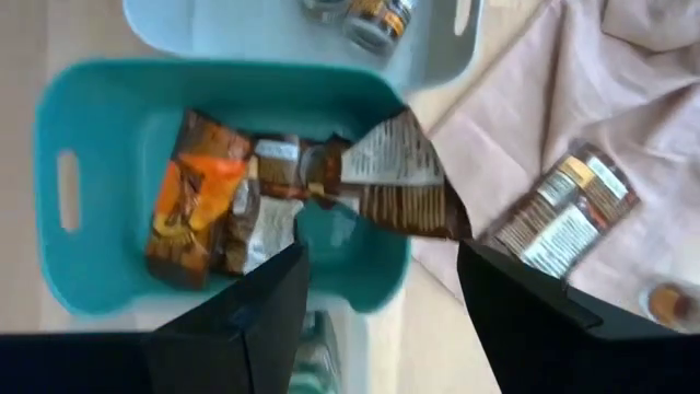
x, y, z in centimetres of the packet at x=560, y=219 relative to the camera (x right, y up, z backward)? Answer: [17.3, -1.9, -28.9]
